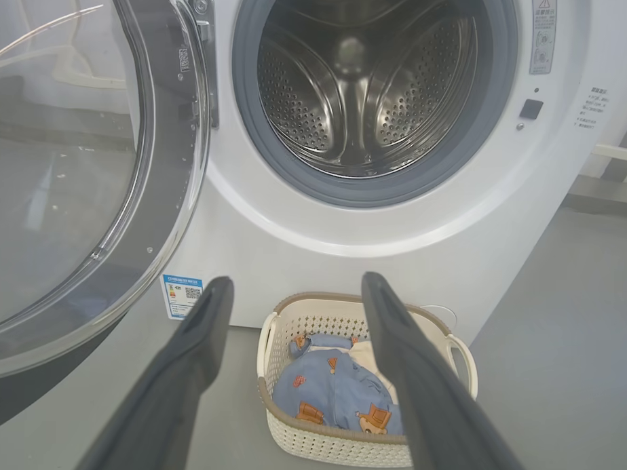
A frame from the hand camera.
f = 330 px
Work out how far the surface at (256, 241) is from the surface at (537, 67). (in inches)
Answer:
About 16.3 inches.
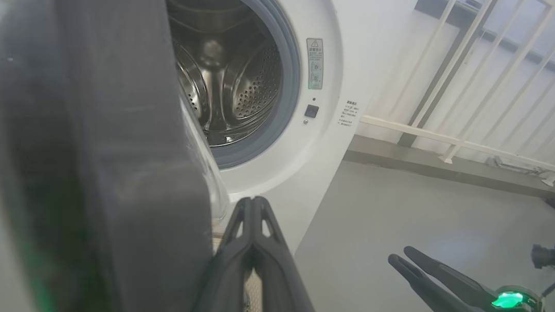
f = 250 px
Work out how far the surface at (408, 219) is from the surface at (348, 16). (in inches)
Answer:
About 36.6 inches.
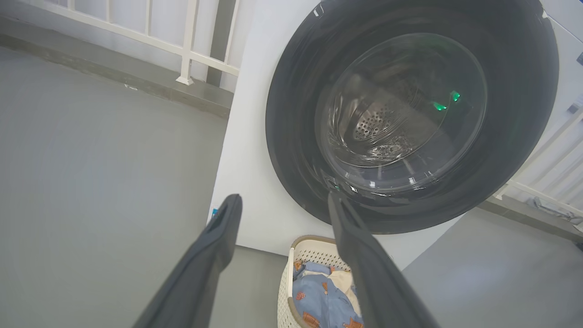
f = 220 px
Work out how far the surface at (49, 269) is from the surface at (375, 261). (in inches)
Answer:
About 25.0 inches.
